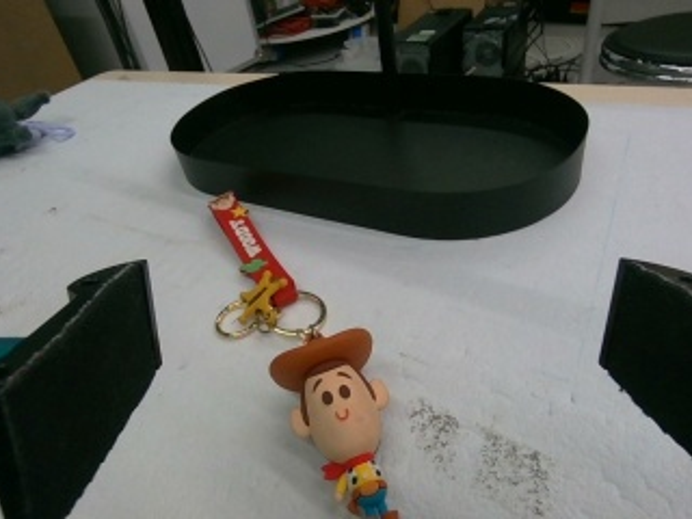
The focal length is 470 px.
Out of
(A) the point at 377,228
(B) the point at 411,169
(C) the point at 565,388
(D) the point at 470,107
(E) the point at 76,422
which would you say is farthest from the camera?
(D) the point at 470,107

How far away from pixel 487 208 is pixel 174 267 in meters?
0.176

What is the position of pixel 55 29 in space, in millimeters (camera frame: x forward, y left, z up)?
(1699, 1085, 860)

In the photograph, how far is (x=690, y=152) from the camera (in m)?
0.281

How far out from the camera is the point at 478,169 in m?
0.299

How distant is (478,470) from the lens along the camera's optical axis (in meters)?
0.157

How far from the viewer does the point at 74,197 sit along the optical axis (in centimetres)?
36.3

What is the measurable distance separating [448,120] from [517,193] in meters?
0.143

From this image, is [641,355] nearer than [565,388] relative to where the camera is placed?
Yes

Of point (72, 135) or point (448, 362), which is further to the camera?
point (72, 135)

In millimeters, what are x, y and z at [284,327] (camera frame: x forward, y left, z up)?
(221, 29, -32)

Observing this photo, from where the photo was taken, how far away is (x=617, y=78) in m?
0.922

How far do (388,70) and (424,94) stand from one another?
0.034m

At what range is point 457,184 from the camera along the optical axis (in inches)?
11.35

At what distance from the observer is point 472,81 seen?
34.2 centimetres

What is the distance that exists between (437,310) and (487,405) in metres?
0.051

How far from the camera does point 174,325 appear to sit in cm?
23.2
